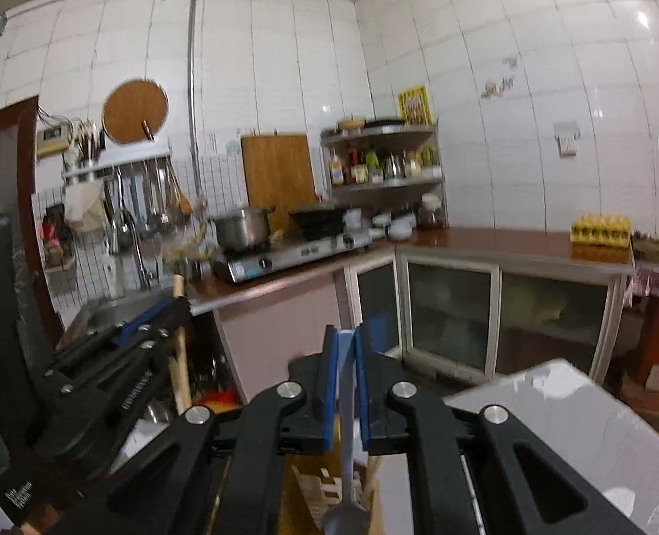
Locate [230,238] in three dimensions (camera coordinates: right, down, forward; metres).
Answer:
(-0.422, -0.118, 1.215)

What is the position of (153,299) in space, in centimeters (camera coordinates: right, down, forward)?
(-73.3, 13.9, 108.1)

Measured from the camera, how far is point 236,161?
1.52m

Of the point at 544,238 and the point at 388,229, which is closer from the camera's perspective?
the point at 544,238

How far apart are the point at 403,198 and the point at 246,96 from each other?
1210 mm

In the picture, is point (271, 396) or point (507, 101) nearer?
point (271, 396)

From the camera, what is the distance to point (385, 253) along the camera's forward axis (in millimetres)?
1438

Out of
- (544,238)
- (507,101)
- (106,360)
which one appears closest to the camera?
(106,360)

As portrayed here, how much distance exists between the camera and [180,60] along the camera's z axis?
1.21m

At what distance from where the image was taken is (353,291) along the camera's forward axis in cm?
134.3

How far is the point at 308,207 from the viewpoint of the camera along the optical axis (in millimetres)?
1428

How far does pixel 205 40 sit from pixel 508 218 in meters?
2.06

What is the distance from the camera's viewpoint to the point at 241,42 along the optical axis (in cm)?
138.7

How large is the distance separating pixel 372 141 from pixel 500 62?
97.9 cm

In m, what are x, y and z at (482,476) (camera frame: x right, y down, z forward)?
(0.035, 0.050, 0.050)

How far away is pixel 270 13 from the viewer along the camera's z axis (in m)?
1.44

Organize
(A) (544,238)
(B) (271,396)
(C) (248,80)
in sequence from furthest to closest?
(C) (248,80), (A) (544,238), (B) (271,396)

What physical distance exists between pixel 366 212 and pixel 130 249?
1475mm

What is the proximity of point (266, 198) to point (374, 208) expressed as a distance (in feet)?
2.56

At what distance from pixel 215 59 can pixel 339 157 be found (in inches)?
40.27

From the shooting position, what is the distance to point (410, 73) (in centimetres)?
167.6

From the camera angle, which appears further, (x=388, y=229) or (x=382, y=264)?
(x=388, y=229)

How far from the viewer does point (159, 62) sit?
3.761 ft
